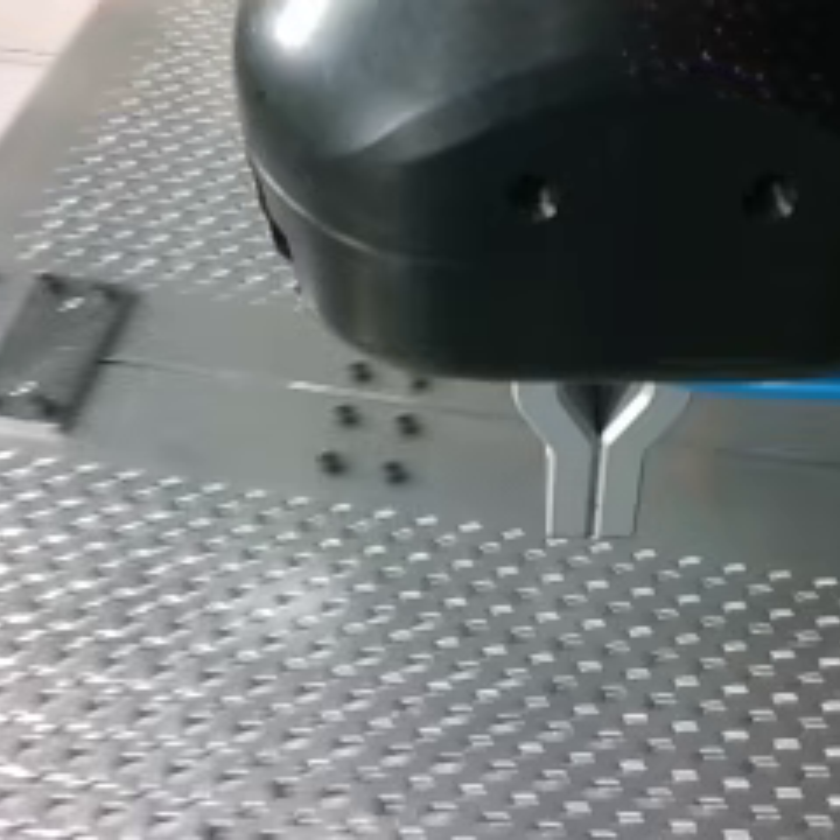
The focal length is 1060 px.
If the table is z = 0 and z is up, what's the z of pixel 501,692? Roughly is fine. 0 inches.
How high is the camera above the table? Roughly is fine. 16 inches.
